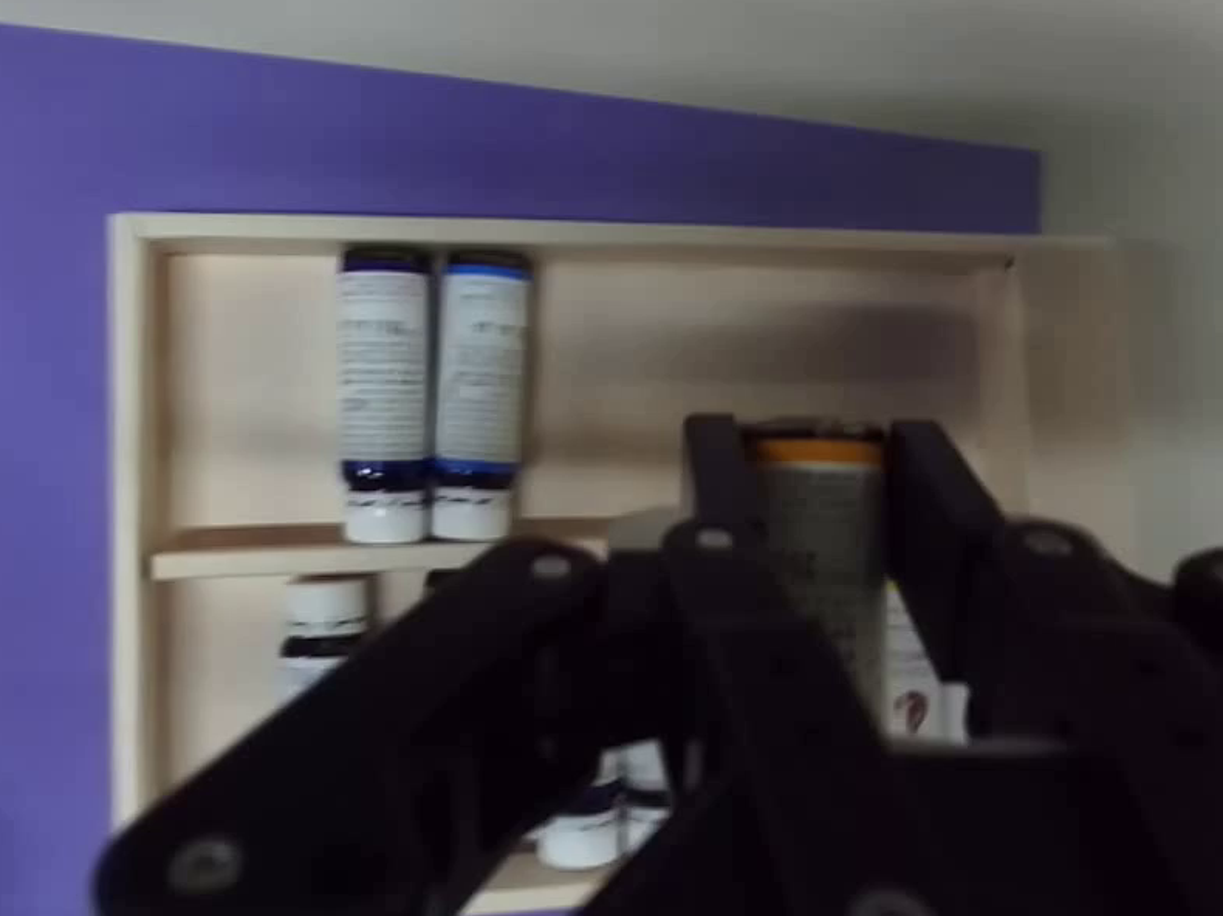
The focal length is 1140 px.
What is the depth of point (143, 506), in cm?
28.6
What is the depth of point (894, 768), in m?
0.08
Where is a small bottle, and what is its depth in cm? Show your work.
Position in the image: (488, 274)
Opposite edges: (471, 540), (487, 251)
Apparent size = sqrt((487 - 471)^2 + (540 - 251)^2) = 289 px
Actual size ≈ 7.9 cm
Distance from the camera = focal length * actual size / apparent size = 1140 * 7.9 / 289 = 31.2 cm
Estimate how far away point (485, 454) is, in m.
0.31
